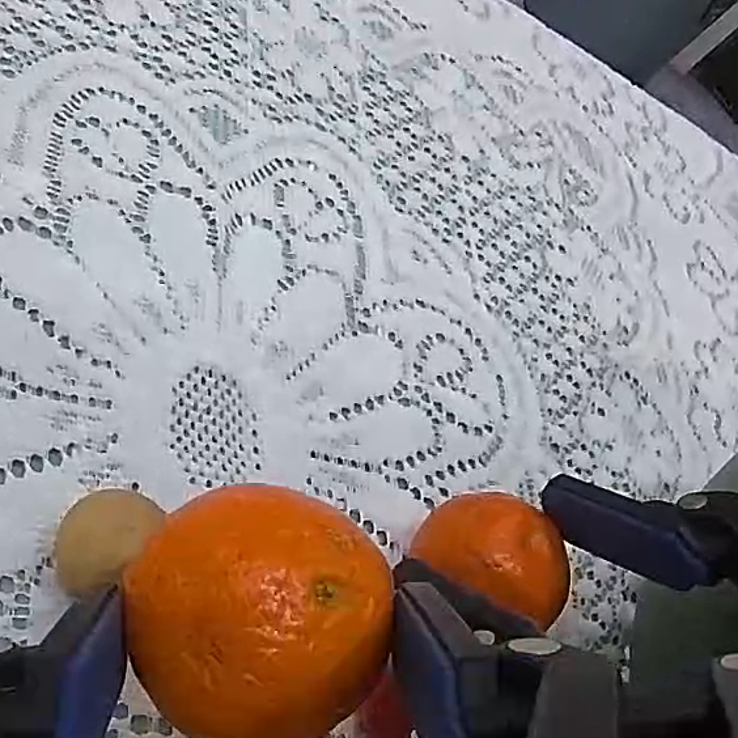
With x increasing rightward, is the step dx from the image centre to the yellow-green fruit at (x=107, y=526) positive?
No.

After a horizontal flip of the picture, which one should I tell a viewer is the rightmost, the larger orange at (x=261, y=602) or the yellow-green fruit at (x=107, y=526)?
The yellow-green fruit.

